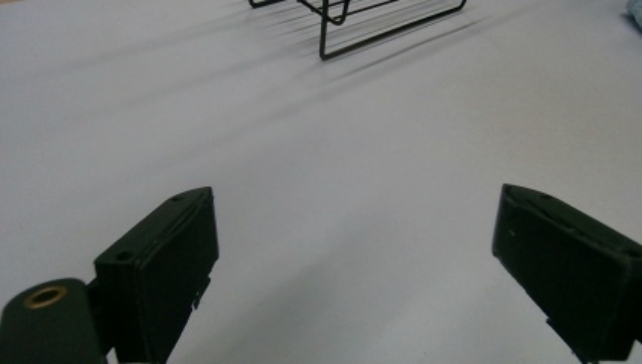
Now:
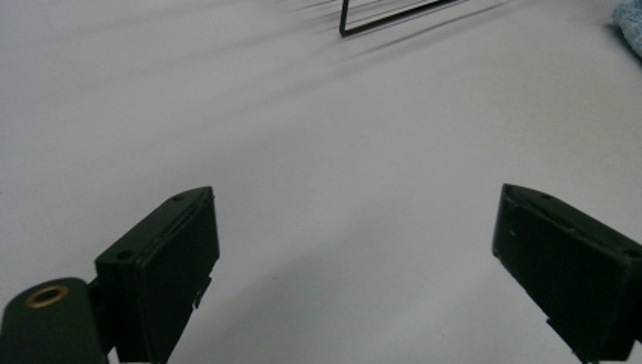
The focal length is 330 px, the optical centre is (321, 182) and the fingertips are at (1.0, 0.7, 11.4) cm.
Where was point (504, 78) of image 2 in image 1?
[482, 93]
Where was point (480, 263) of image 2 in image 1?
[478, 269]
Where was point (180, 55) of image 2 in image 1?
[166, 86]
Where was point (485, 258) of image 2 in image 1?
[482, 264]
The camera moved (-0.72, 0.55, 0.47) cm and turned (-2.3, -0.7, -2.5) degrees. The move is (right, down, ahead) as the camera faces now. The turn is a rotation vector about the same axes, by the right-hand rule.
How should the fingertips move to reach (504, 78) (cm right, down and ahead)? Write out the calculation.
Match in image 1: (482, 93)
Lens distortion: small, but there's too little parallax to triangulate reliably
Depth ≈ 24.5 cm
Right of the camera = (x - centre x) × depth / focal length = (504 - 321) × 24.5 / 330 = 13.6 cm
Down from the camera = (y - centre y) × depth / focal length = (78 - 182) × 24.5 / 330 = -7.7 cm
Offset = (right, down, depth) - fingertips = (13.6, -7.7, 24.5) - (1.0, 0.7, 11.4) = (12.6, -8.4, 13.1) cm
Would the fingertips close on that exact spot? no
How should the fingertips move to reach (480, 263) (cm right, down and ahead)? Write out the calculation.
Match in image 1: (478, 269)
Lens distortion: small
Corrected for the turn = (478, 269) rotated by (2.3, 0.7, 2.5) degrees = (478, 262)
Shift in x = 478 - 480 = -2 px, too small to triangulate
Depth ≈ 15.4 cm
Right of the camera = (x - centre x) × depth / focal length = (480 - 321) × 15.4 / 330 = 7.4 cm
Down from the camera = (y - centre y) × depth / focal length = (263 - 182) × 15.4 / 330 = 3.8 cm
Offset = (right, down, depth) - fingertips = (7.4, 3.8, 15.4) - (1.0, 0.7, 11.4) = (6.4, 3.1, 4.0) cm
Would the fingertips close on that exact spot? no
